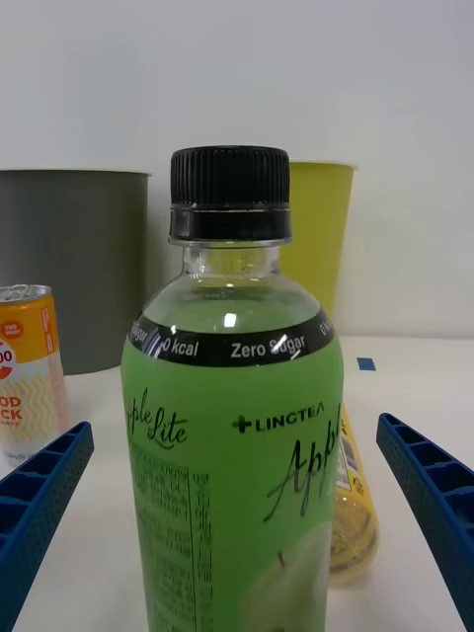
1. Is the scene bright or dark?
The scene is brightly lit.
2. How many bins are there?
There are two bins.
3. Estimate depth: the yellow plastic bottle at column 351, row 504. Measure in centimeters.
18.7 cm
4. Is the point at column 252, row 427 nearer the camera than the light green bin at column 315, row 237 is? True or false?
true
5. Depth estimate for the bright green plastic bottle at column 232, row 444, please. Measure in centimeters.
8.6 cm
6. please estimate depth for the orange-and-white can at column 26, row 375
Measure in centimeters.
27.3 cm
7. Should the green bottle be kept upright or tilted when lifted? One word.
Upright
